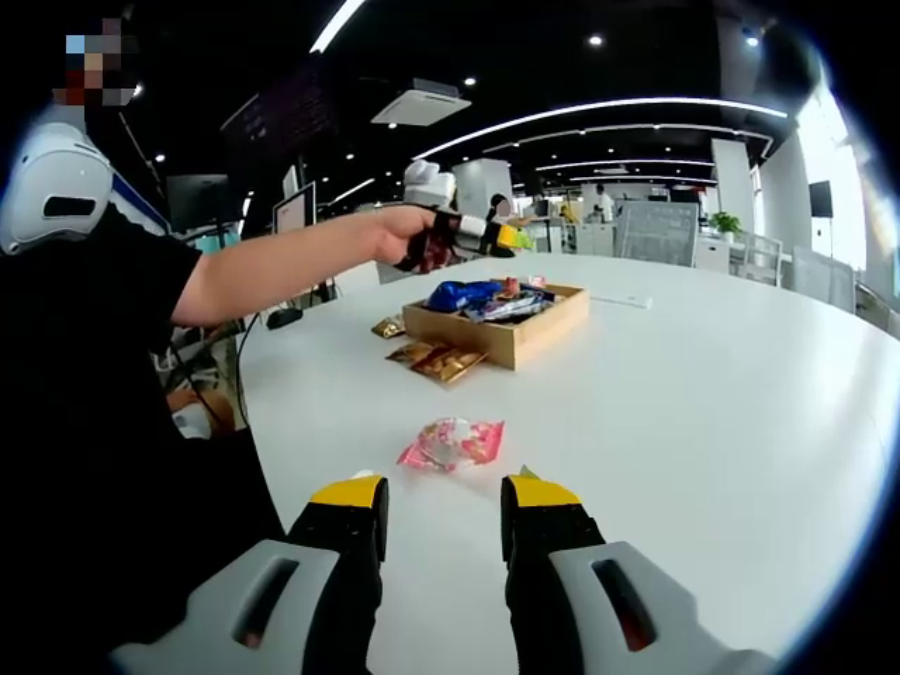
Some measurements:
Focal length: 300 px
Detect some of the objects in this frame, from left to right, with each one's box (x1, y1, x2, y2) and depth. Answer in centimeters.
black computer mouse: [266, 308, 304, 330], 63.3 cm
computer monitor: [273, 181, 316, 233], 85.3 cm
brown snack packet: [371, 315, 405, 339], 47.2 cm
brown snack packet: [385, 342, 447, 366], 35.5 cm
pink candy wrapper: [398, 418, 503, 471], 18.6 cm
wooden tray: [402, 284, 589, 370], 30.3 cm
white VR headset: [404, 160, 456, 208], 35.9 cm
brown snack packet: [412, 349, 487, 384], 31.2 cm
blue snack packet: [425, 281, 502, 314], 36.3 cm
computer monitor: [533, 198, 550, 218], 318.4 cm
gray mesh office chair: [619, 201, 698, 267], 96.6 cm

